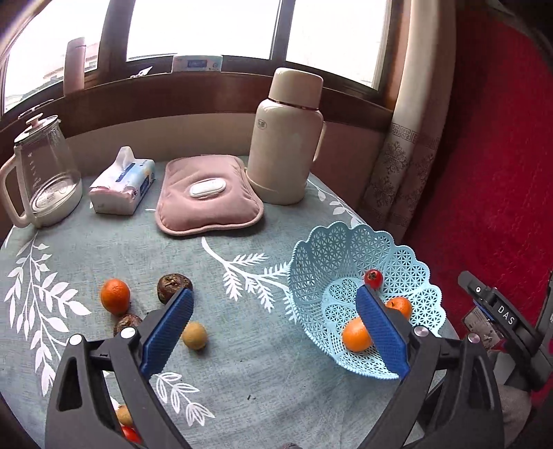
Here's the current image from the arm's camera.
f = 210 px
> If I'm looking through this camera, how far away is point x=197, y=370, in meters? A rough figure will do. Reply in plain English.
From the viewpoint of this photo, point x=197, y=370 is 0.16 meters away.
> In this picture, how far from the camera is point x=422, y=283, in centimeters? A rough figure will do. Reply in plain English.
From the lens, point x=422, y=283 is about 24 centimeters away.
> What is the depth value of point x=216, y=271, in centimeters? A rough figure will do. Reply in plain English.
Point x=216, y=271 sits 26 centimeters from the camera.
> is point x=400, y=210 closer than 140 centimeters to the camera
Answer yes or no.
Yes
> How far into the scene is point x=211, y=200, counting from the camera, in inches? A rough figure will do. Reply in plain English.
Along the camera's viewing axis, point x=211, y=200 is 12 inches out.
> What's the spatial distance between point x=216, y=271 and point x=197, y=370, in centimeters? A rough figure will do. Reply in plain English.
The actual distance between point x=216, y=271 and point x=197, y=370 is close to 13 centimeters.
